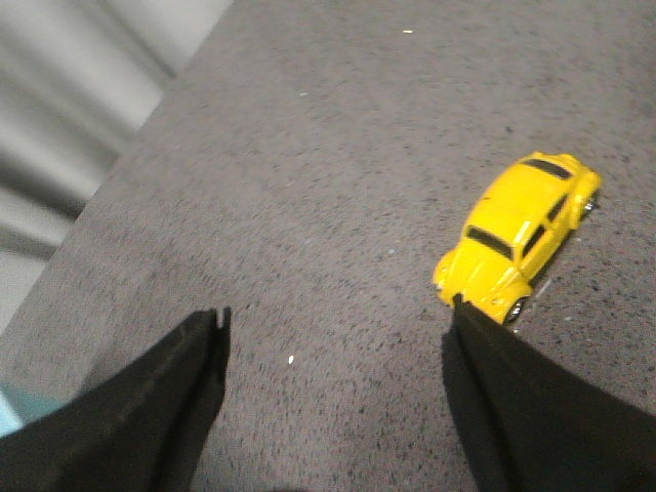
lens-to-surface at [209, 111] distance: 507 millimeters
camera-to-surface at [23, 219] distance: 500 millimeters
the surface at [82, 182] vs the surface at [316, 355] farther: the surface at [82, 182]
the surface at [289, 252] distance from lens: 372 millimeters
